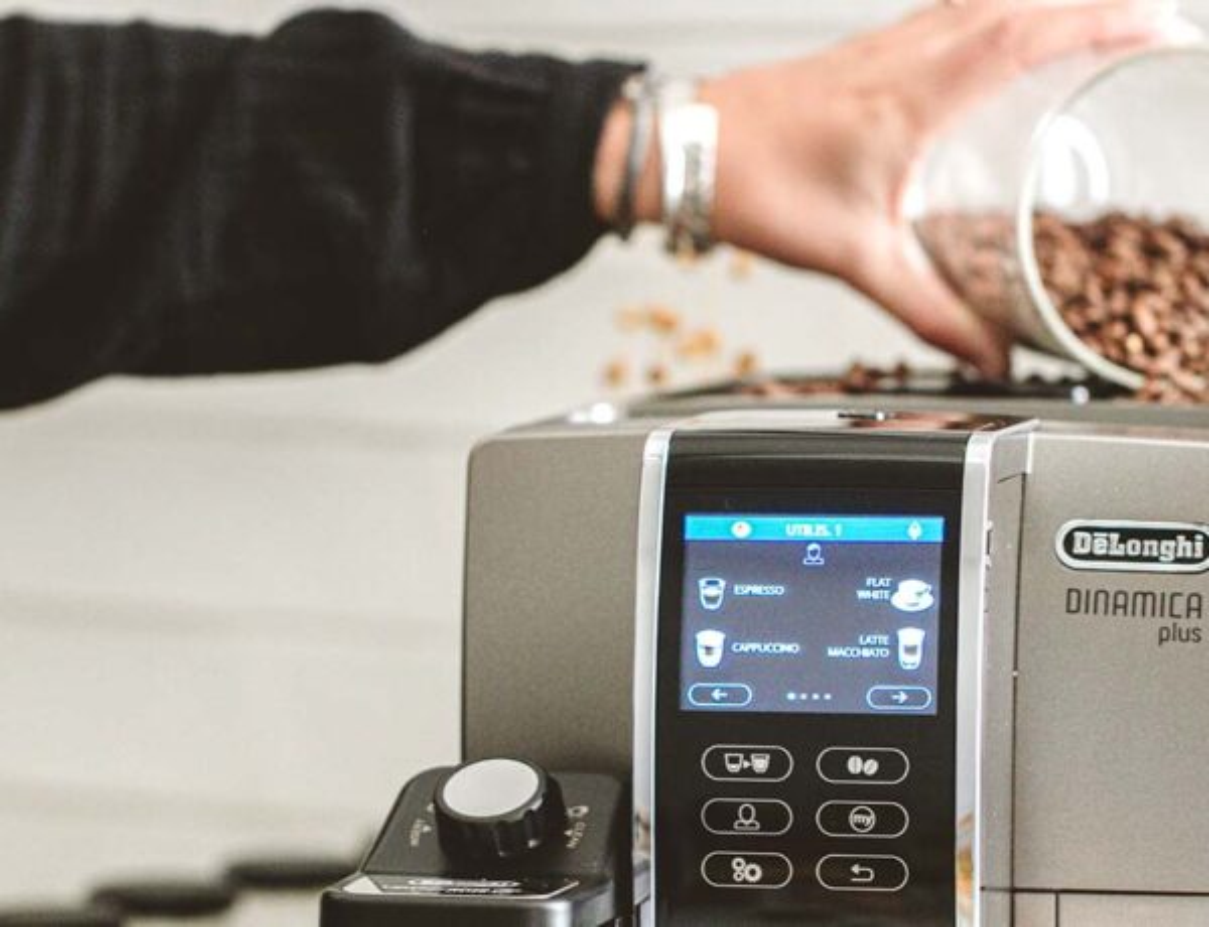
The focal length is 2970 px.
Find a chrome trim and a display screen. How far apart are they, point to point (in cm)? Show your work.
Chrome trim: pixel (645, 649), depth ≈ 79.9 cm
Display screen: pixel (813, 613), depth ≈ 79.5 cm
Gap across the image ≈ 4.6 cm
Depth gap = 79.9 - 79.5 = 0.4 cm
Distance = sqrt(gap across the image^2 + depth gap^2) = sqrt(4.6^2 + 0.4^2) = 4.6 cm
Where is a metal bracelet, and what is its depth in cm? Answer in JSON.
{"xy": [688, 168], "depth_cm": 107.8}
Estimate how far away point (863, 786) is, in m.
0.788
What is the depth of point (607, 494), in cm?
82.5
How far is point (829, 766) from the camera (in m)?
0.789
